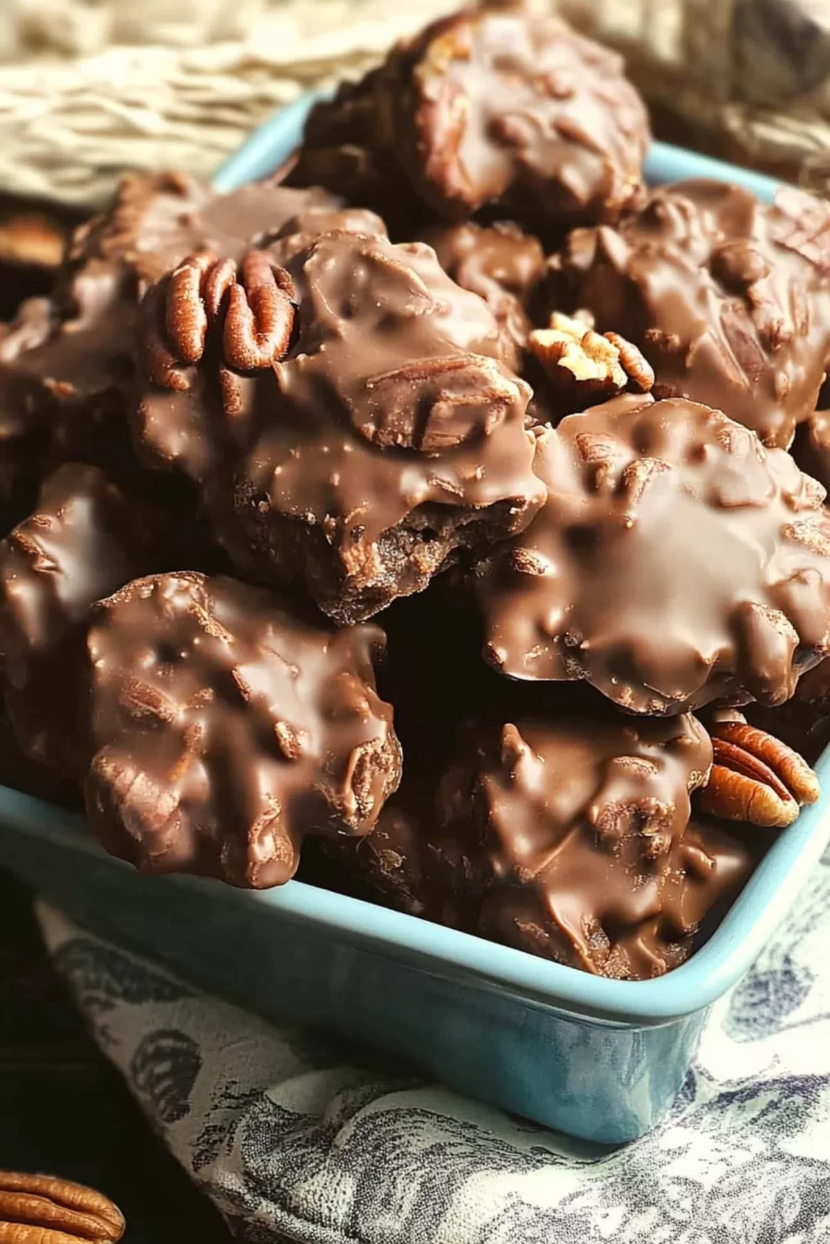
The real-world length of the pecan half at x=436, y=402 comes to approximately 0.024m.
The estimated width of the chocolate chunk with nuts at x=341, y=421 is 0.062m.
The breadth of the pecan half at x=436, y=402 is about 0.013m.
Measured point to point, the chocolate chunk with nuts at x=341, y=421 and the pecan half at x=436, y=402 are 0.014m apart.
